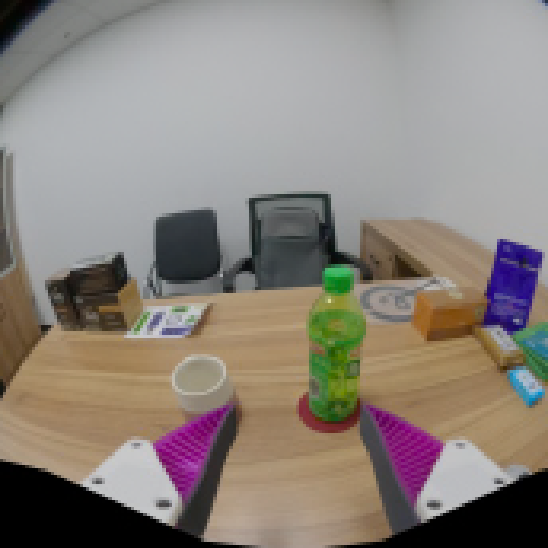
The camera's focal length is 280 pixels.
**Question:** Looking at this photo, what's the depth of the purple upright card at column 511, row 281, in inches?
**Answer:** Approximately 16.3in.

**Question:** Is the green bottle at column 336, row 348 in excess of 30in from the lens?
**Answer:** No.

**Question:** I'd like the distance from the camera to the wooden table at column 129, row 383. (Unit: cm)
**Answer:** Approximately 40.6cm.

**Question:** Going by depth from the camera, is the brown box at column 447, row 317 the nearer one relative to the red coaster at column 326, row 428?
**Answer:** No.

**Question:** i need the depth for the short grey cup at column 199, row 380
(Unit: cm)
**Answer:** Approximately 35.9cm.

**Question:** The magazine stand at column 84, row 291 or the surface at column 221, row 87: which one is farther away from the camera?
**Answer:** The surface at column 221, row 87.

